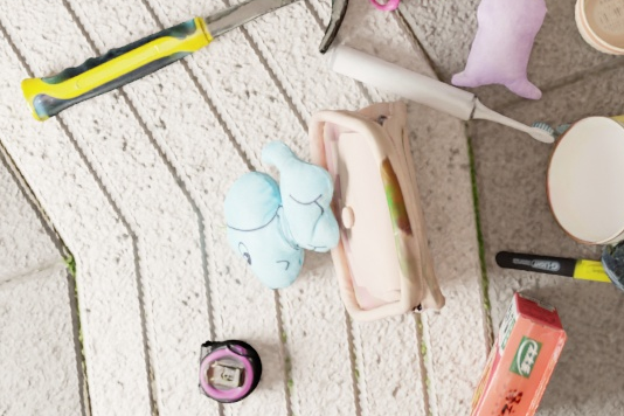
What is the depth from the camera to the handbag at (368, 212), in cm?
89.1
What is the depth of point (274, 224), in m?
0.936
